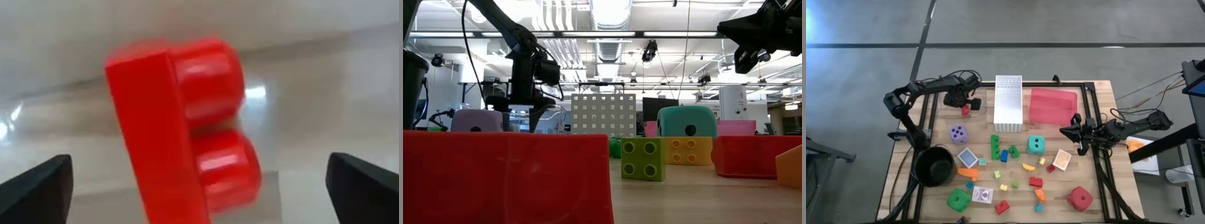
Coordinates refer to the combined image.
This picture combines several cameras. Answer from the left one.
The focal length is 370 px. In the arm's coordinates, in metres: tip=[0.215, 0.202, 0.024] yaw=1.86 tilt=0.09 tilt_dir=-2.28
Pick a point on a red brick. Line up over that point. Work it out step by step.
Red brick: pixel (183, 140)
Going straight down, the gripper lands at: (202, 166)
Error right in the picture ≈ -0.005 m
Error up in the picture ≈ 0.010 m
Picture right, in the arm's axes = (cos(yaw), sin(yaw)) = (cos(1.86), sin(1.86)) = (-0.285, 0.958)
Picture up, in the arm's axes = (-sin(yaw), cos(yaw)) = (-0.958, -0.285)
Move = error right × picture right + error up × picture up = -0.005 × (-0.285, 0.958) + 0.010 × (-0.958, -0.285) = (-0.008, -0.008) m
Target = tip + move = (0.215, 0.202) + (-0.008, -0.008) = (0.207, 0.194) m
Length of the move = √((-0.008)² + (-0.008)²) = 0.011 m
Lined up to begin with (within 0.02 m)? 0.011 < 0.02, so yes
